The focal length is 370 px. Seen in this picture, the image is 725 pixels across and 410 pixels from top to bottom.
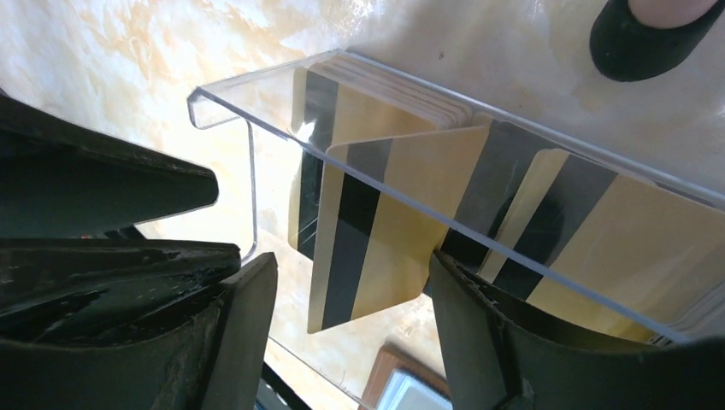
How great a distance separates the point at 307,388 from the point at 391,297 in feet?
0.707

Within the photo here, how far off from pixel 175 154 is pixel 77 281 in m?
0.196

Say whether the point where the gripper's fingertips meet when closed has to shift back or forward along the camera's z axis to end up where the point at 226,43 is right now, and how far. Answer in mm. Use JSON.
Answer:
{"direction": "forward", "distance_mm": 20}

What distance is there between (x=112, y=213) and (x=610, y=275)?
135mm

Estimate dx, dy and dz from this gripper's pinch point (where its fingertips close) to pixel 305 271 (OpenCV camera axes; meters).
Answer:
(-0.031, 0.018, 0.077)

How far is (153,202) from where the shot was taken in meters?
0.105

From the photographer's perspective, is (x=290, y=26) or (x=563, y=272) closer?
(x=563, y=272)

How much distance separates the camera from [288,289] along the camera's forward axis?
9.81 inches

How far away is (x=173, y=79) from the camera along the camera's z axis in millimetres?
204

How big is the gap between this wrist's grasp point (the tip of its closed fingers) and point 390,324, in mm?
74

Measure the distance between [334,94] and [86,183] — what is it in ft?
0.237

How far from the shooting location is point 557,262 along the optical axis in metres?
0.099

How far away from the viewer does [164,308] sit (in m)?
0.088

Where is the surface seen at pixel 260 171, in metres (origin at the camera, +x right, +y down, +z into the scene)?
(-0.056, -0.020, 0.202)

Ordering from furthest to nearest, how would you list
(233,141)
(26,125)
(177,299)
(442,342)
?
(233,141)
(442,342)
(177,299)
(26,125)

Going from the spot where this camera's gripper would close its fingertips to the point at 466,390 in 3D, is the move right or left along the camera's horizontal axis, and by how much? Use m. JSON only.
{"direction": "right", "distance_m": 0.032}

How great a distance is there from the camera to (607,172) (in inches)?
4.09

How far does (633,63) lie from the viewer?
0.078 m

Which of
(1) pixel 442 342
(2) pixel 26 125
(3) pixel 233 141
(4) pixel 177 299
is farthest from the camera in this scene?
(3) pixel 233 141

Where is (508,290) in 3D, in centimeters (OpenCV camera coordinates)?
(5.1, 2.9, 12.9)

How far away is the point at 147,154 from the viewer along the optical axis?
0.317 feet

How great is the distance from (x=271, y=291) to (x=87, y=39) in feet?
0.728

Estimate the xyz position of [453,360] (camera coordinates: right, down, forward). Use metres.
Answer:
(0.028, 0.046, 0.112)

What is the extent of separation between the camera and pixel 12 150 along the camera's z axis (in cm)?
7.2

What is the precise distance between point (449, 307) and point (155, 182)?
3.72 inches

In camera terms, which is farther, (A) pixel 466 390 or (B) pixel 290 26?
(B) pixel 290 26

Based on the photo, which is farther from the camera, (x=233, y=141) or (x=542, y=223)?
(x=233, y=141)
